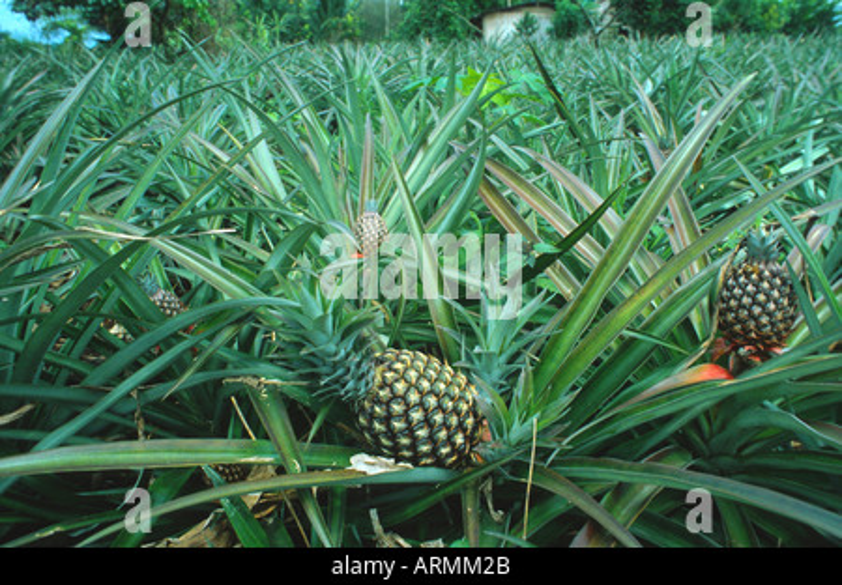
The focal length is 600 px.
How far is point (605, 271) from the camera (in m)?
0.757
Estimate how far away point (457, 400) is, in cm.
67.7
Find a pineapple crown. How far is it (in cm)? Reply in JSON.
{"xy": [328, 341], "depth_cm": 65.1}
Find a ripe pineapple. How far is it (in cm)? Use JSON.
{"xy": [384, 385], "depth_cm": 65.7}
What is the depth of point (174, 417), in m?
0.784
